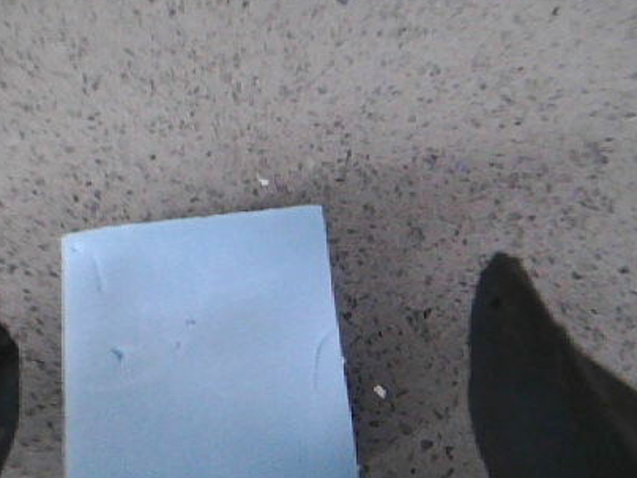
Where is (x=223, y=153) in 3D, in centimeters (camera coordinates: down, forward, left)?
(-2.7, 23.9, 3.0)

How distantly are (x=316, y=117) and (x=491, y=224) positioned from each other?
0.206 feet

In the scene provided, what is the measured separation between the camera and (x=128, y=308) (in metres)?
0.165

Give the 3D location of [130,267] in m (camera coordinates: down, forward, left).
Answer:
(0.006, 0.168, 0.041)

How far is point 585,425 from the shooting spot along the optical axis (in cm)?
8.7

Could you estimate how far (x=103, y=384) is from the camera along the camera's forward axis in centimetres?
16.1

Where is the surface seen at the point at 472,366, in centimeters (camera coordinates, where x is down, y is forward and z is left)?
(1.8, 11.5, -2.2)

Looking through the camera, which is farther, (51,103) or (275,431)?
(51,103)

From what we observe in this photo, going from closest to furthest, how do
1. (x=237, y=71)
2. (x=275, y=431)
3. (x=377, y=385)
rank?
(x=275, y=431) → (x=377, y=385) → (x=237, y=71)

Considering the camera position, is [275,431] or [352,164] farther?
[352,164]

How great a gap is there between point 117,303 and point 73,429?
0.027 meters

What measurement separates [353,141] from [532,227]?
59 mm

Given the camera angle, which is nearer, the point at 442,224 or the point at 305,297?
the point at 305,297

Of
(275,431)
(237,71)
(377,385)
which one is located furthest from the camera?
(237,71)

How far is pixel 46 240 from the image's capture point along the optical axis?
22.8cm

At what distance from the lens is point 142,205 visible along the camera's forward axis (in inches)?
9.17

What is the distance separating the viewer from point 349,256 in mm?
232

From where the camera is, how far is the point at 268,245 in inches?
6.73

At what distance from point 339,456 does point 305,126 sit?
115mm

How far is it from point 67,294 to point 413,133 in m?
0.124

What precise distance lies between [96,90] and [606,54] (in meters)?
0.165

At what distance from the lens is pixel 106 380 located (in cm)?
16.1

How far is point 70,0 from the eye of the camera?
0.823 ft
